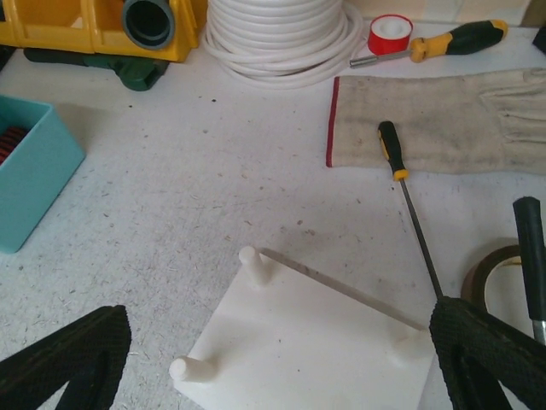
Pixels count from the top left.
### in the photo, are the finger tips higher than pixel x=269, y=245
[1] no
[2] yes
1

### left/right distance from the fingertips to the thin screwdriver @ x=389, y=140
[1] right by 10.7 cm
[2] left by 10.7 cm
1

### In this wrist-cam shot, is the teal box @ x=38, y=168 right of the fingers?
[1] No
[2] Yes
1

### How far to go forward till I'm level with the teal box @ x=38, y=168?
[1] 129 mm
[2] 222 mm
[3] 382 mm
2

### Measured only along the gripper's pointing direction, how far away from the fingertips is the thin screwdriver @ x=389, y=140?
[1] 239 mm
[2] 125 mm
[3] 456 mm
1

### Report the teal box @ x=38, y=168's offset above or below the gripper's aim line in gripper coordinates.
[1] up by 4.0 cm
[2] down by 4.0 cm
2

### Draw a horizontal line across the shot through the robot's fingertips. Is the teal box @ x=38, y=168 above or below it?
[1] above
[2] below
1

